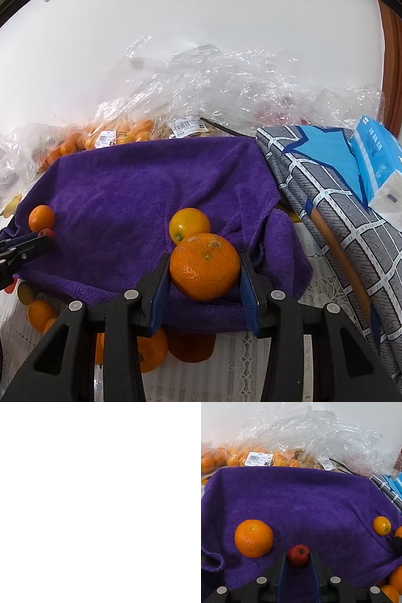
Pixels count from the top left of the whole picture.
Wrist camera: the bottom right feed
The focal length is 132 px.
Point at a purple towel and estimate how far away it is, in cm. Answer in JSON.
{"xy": [300, 506], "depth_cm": 20.2}
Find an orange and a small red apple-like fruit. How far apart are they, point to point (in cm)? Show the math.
Orange: pixel (254, 538), depth ≈ 11.8 cm
Small red apple-like fruit: pixel (298, 556), depth ≈ 10.7 cm
Difference across the image ≈ 4.3 cm
Depth difference = 11.8 - 10.7 = 1.1 cm
Total distance = √(difference across the image² + depth difference²) = √(4.3² + 1.1²) = 4.4 cm
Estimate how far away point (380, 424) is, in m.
0.325
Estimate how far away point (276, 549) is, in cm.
14.4
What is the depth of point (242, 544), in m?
0.115
